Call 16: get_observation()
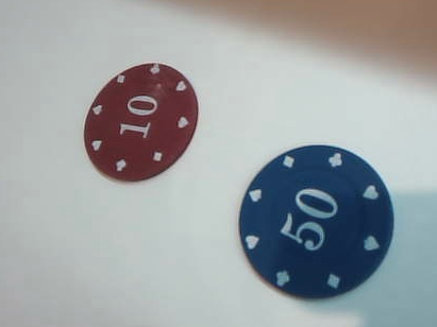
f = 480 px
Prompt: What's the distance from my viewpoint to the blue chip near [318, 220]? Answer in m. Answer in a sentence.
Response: The depth of the blue chip near [318, 220] is 0.118 m.

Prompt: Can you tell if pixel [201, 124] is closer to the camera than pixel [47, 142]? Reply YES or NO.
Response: YES

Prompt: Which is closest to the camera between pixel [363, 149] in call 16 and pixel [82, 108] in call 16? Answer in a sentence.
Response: From the camera's viewpoint, the closer of pixel [363, 149] in call 16 and pixel [82, 108] in call 16 is pixel [363, 149] in call 16.

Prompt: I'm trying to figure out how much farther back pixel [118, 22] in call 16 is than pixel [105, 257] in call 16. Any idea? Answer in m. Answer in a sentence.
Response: Subtracting the depth of pixel [105, 257] in call 16 from that of pixel [118, 22] in call 16 gives 0.028 m.

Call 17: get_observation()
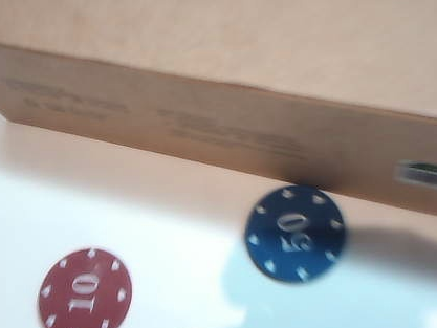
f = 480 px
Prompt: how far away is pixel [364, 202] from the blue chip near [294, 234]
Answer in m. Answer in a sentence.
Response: The actual distance between the blue chip near [294, 234] and pixel [364, 202] is close to 0.030 m.

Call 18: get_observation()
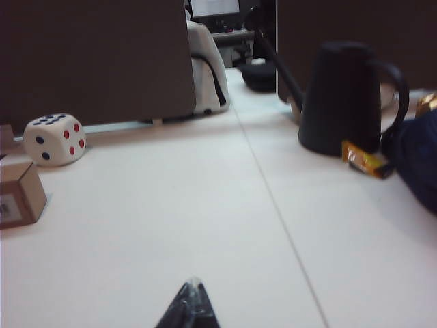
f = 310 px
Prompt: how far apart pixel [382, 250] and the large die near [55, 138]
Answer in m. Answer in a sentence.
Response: Measured point to point, pixel [382, 250] and the large die near [55, 138] are 0.551 m apart.

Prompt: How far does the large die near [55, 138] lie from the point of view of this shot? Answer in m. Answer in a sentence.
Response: The large die near [55, 138] sits 0.572 m from the camera.

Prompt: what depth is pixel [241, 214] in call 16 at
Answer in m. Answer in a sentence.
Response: Seen from the camera, pixel [241, 214] in call 16 lies at a depth of 0.127 m.

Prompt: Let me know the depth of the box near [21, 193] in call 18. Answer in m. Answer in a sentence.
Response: The photo places the box near [21, 193] in call 18 at a depth of 0.413 m.

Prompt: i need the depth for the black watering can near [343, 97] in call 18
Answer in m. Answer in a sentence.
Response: The estimated depth of the black watering can near [343, 97] in call 18 from the camera is 0.513 m.

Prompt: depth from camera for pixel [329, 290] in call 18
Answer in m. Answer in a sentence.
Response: The camera sees pixel [329, 290] in call 18 at a depth of 0.298 m.

